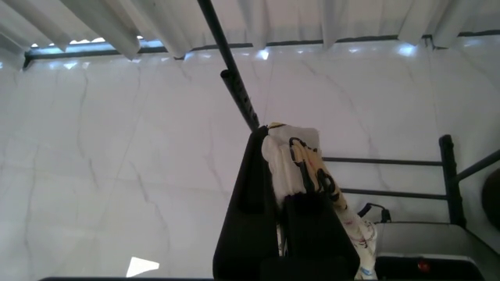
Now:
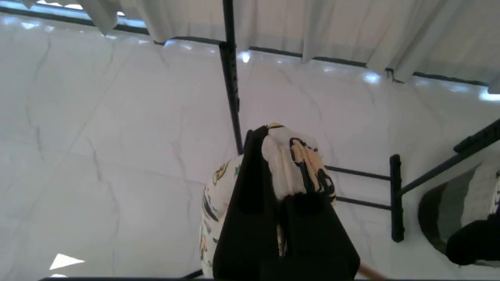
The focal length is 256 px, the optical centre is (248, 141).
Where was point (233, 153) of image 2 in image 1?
hidden
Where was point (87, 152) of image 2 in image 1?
[132, 176]
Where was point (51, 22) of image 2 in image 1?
[86, 58]
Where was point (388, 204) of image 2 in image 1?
[443, 193]
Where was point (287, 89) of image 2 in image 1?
[311, 81]
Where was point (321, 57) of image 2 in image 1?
[344, 38]
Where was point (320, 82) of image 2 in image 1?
[347, 66]
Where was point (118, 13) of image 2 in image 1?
[138, 37]
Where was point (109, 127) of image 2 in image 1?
[147, 149]
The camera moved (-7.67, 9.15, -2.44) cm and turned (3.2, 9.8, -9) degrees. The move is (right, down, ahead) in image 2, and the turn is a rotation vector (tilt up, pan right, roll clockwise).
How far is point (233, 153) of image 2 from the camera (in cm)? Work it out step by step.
In image 1: hidden, so can't triangulate
Depth ≈ 127.6 cm
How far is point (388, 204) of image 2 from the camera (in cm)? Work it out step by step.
In image 1: (443, 193)
Lens distortion: small
Without the rotation = (443, 193) rotated by (-3.2, -9.8, 9) degrees = (373, 226)
Shift in y = 226 - 204 = 22 px
Pixels from centre = 226 - 141 = 85 px
Depth = (focal length * move down - pixels from centre * move ahead) / shift = (256 * 9.15 - 85 * (-2.44)) / 22 = (2342.4 - (-207.4)) / 22 = 2549.8 / 22 = 115.9 cm
